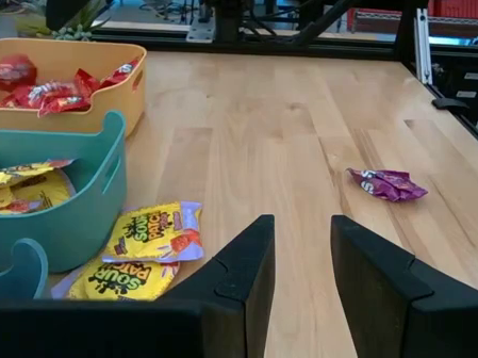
Question: A curtain drawn sideways across the camera's view hides the purple crinkly candy packet at 386,183 sooner than the yellow candy packet at 154,233. Was it drawn from the left or right?
Answer: right

Question: From the camera's view, which side of the purple crinkly candy packet at 386,183 faces away from the yellow candy packet at 154,233, left or right, so a sideways reach there won't hit the yellow candy packet at 154,233?
Answer: right

